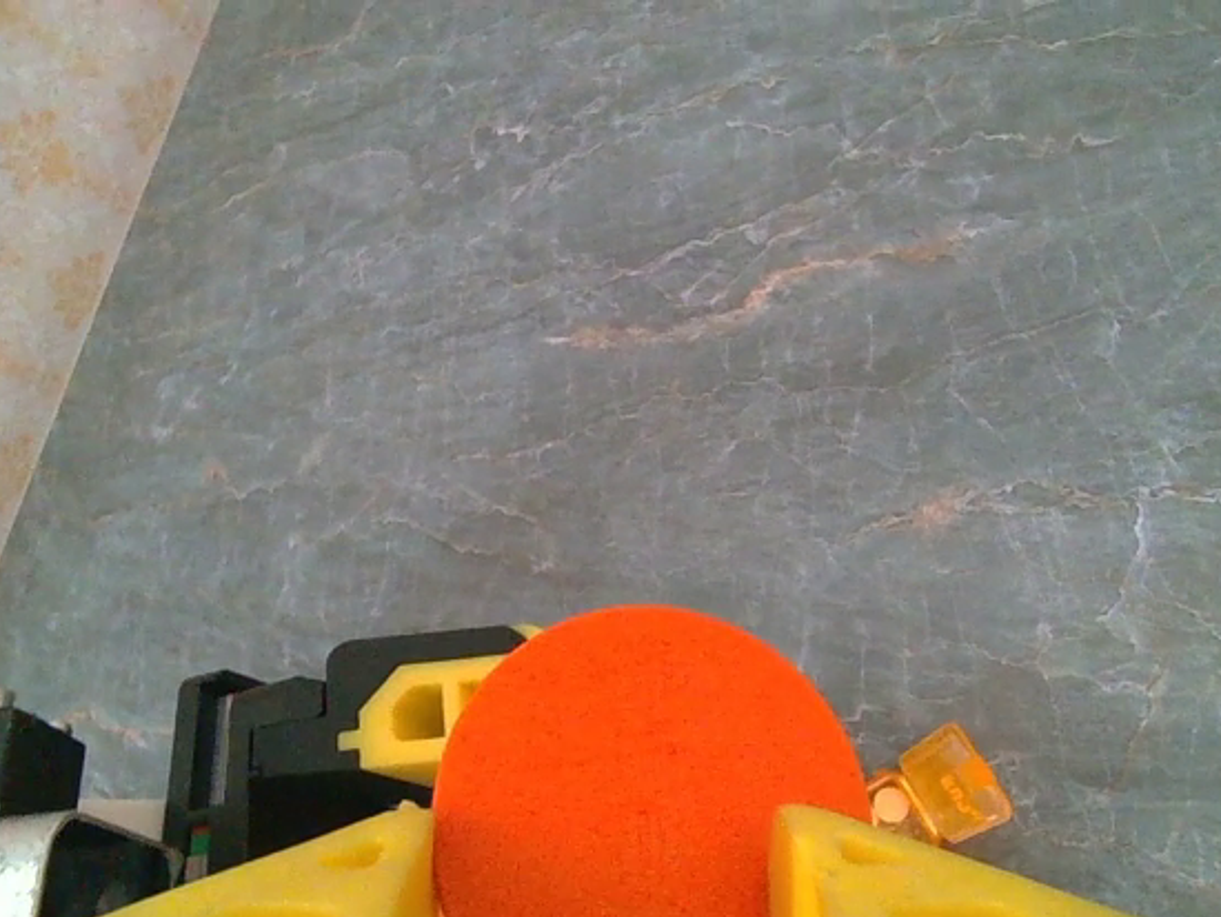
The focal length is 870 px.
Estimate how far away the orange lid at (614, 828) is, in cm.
9.2
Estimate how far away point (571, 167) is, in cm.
40.7
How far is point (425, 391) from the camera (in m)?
0.420
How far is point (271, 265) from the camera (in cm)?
49.3
